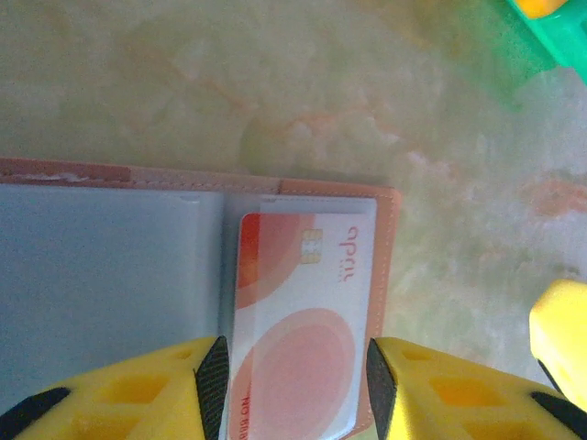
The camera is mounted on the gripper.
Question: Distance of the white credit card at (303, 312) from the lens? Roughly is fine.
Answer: Approximately 12 cm.

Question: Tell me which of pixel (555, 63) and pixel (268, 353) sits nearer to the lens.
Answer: Pixel (268, 353).

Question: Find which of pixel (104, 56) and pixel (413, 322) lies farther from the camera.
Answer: Pixel (413, 322).

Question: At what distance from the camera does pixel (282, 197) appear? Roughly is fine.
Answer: Approximately 11 cm.

